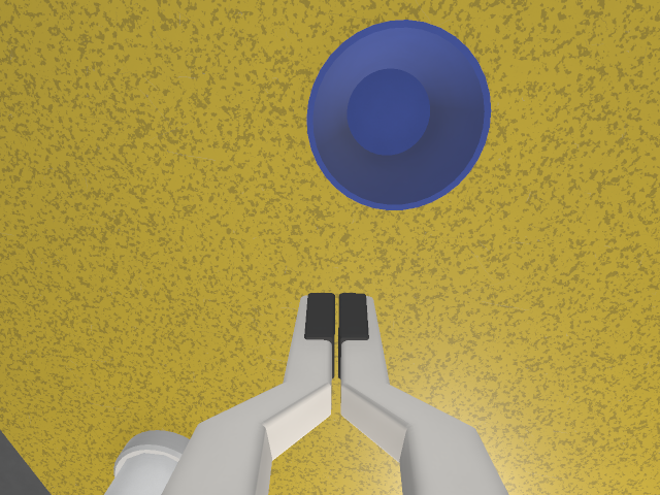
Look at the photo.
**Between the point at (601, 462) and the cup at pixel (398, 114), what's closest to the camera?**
the cup at pixel (398, 114)

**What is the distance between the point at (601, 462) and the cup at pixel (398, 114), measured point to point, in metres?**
0.351 metres

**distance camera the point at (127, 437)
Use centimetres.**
39.7 centimetres

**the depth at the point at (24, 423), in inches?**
15.8 inches

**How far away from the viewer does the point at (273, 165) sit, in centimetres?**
28.9 centimetres

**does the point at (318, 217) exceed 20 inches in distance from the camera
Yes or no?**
no

